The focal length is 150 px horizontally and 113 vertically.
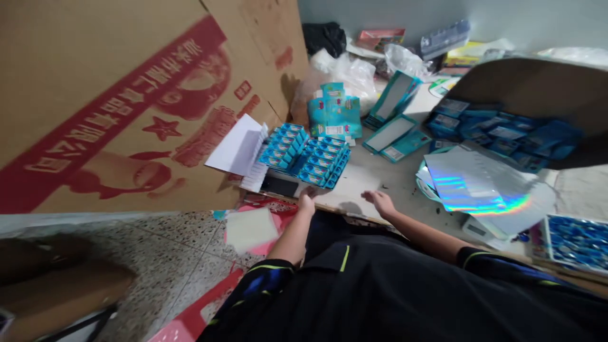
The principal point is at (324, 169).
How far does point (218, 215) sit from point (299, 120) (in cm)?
106.7

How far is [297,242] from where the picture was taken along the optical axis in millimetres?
405

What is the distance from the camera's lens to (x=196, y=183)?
454 mm

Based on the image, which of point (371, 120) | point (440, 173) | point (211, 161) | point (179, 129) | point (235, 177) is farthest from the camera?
point (371, 120)

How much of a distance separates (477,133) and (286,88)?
0.836 metres

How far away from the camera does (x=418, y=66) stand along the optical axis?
2.377 feet

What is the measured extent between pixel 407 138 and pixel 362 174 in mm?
285

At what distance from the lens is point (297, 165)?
598 mm

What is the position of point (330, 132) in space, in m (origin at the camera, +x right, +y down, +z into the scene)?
(0.027, -0.220, 0.670)

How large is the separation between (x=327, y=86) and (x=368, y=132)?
1.027ft

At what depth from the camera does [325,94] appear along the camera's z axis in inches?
24.74

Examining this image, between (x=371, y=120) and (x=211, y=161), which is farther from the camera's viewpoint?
(x=371, y=120)

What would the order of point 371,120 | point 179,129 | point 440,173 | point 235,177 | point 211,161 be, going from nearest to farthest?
point 179,129 < point 211,161 < point 440,173 < point 235,177 < point 371,120

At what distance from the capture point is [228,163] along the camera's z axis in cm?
50.9

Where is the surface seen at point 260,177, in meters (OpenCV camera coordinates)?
(-0.260, 0.042, 0.610)

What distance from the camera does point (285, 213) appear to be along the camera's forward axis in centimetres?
87.8

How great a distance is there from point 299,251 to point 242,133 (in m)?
0.502

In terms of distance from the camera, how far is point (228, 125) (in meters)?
0.457

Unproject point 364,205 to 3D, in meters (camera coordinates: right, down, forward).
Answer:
(0.157, 0.191, 0.601)

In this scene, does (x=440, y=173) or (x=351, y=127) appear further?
(x=351, y=127)

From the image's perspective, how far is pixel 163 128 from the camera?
0.315 metres

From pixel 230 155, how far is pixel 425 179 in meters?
0.666

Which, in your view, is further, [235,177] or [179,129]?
[235,177]
